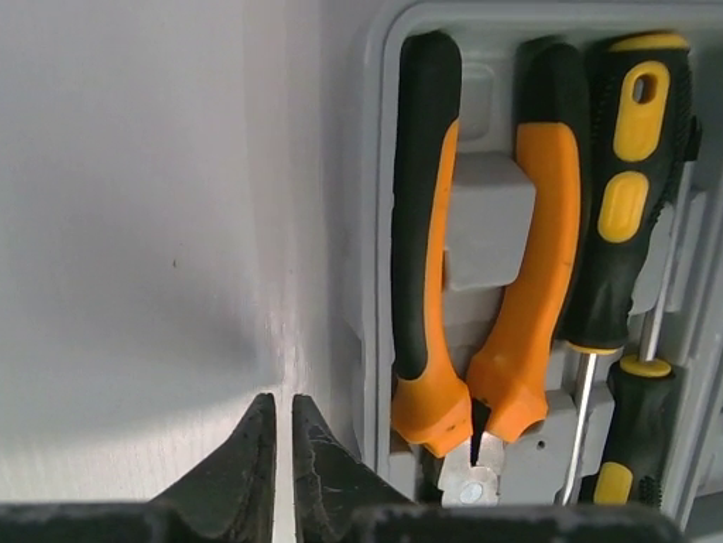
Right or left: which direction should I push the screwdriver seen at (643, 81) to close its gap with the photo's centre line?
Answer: Left.
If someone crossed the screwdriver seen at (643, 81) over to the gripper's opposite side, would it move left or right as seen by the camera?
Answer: Left.
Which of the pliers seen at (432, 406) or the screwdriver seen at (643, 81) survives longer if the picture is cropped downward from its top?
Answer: The pliers.
